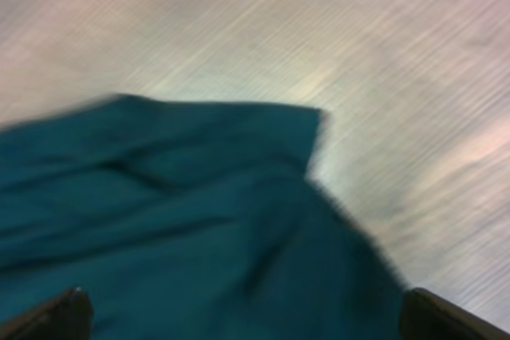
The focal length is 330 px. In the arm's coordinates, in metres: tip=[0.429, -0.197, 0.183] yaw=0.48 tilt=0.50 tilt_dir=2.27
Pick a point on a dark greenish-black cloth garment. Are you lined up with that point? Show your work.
Dark greenish-black cloth garment: at (139, 199)
Spot straight below the gripper: (271, 239)
Gap right in the picture ≈ -0.115 m
Gap up in the picture ≈ 0.032 m
Picture right, in the arm's axes = (cos(yaw), sin(yaw)) = (cos(0.48), sin(0.48)) = (0.887, 0.462)
Picture up, in the arm's axes = (-sin(yaw), cos(yaw)) = (-0.462, 0.887)
Move = gap right × picture right + gap up × picture up = -0.115 × (0.887, 0.462) + 0.032 × (-0.462, 0.887) = (-0.117, -0.025) m
New position = tip + move = (0.429, -0.197) + (-0.117, -0.025) = (0.312, -0.222) m
Distance to move = √((-0.117)² + (-0.025)²) = 0.120 m
Lined up (within 0.02 m)? 0.120 ≥ 0.02, so no
